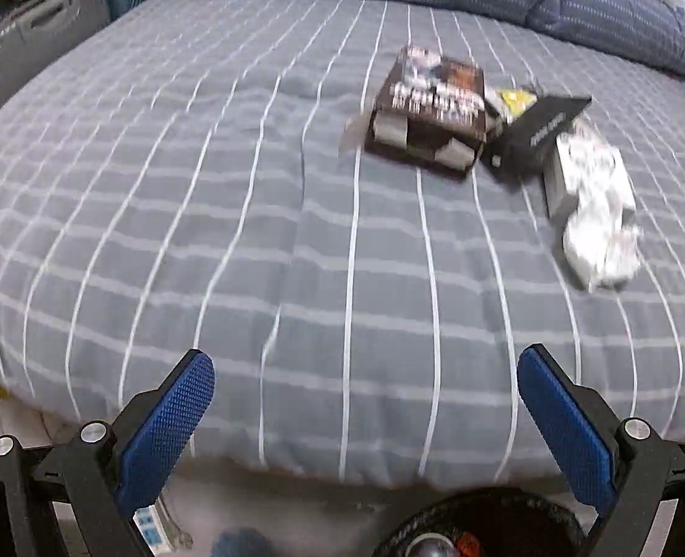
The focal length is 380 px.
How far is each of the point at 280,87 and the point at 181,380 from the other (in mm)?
361

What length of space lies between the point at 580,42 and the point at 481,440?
36.32 inches

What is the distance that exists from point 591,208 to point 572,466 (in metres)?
0.22

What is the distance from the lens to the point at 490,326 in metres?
0.21

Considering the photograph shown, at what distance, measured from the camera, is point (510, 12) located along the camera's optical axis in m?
0.63

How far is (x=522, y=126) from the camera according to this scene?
0.969ft

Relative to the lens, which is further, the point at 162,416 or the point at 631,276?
the point at 631,276

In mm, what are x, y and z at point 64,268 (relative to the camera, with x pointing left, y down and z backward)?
(202, -3, -220)

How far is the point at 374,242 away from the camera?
0.785ft

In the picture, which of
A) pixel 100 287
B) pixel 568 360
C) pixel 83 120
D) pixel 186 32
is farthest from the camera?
pixel 186 32

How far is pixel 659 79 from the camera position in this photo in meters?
0.60

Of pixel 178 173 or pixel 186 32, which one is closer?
pixel 178 173

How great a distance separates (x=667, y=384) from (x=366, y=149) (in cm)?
29.9

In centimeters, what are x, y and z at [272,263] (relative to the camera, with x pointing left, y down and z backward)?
(4.3, -0.9, -23.1)

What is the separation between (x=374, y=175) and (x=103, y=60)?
0.55 m

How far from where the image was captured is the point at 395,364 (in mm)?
199

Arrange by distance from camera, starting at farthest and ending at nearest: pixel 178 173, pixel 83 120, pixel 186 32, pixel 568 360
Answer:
pixel 186 32
pixel 83 120
pixel 178 173
pixel 568 360

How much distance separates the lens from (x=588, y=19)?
1.899 feet

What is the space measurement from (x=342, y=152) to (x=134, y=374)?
225 millimetres

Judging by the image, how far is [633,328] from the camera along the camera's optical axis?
0.20 m

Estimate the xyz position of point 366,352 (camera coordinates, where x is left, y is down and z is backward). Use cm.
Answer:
(-1.2, 4.0, -20.1)

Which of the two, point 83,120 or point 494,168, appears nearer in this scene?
point 494,168

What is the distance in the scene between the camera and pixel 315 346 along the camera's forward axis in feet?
0.66
